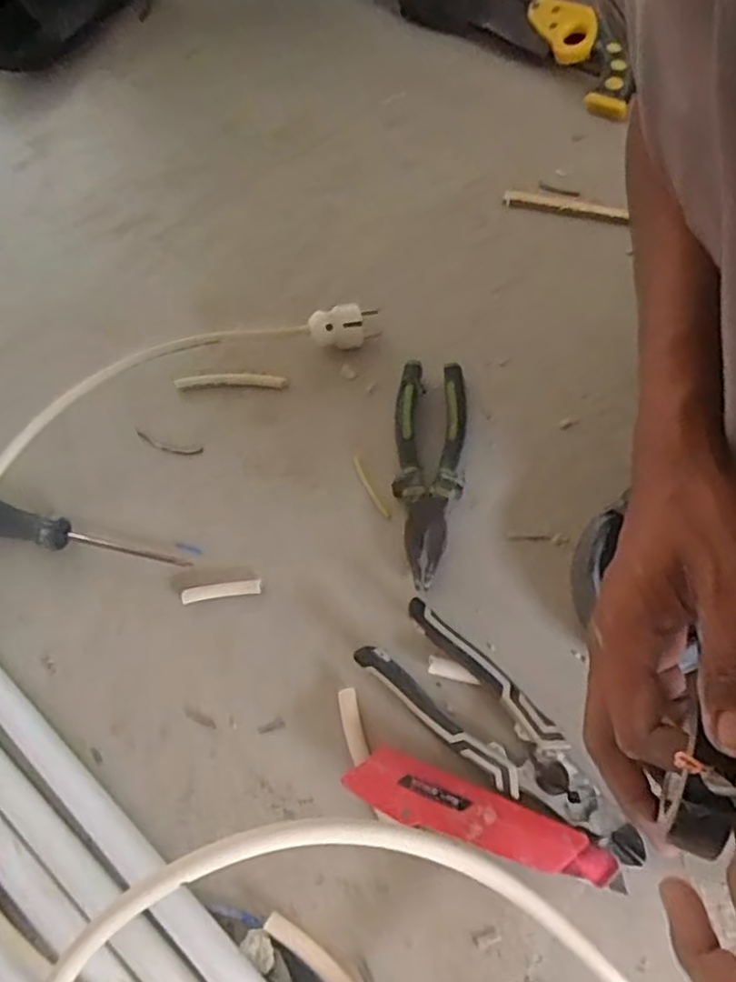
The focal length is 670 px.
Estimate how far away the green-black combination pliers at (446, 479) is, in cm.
48.9
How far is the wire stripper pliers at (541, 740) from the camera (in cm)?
39.5
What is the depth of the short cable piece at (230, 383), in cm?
55.5
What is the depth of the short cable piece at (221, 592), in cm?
46.8
